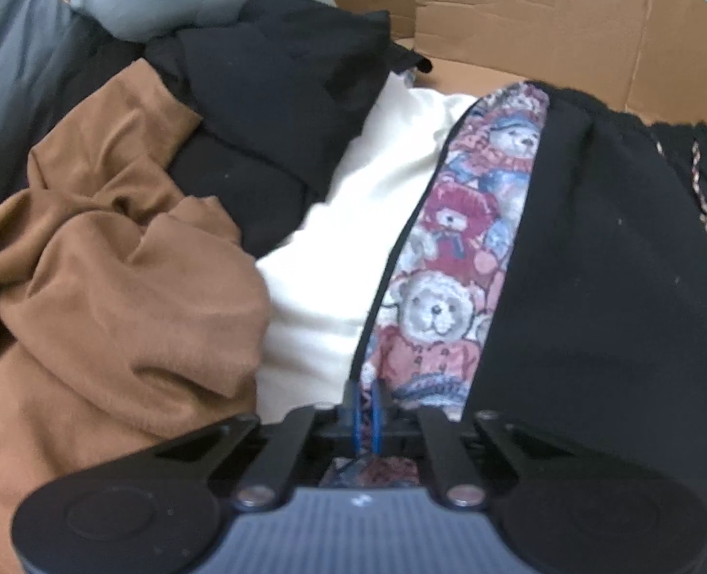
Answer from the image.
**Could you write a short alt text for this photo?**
A robot gripper reaches over a pile of clothes and fabric beside some cardboard.

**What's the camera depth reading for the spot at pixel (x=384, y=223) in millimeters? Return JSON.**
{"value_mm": 202}

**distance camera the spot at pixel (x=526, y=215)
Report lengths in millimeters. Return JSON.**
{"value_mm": 180}

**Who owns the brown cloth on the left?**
I can't tell from the photo who owns it.

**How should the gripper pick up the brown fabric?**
Pinch a raised fold gently

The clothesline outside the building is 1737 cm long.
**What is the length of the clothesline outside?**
1737 cm

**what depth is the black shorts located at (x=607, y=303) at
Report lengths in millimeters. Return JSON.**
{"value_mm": 161}

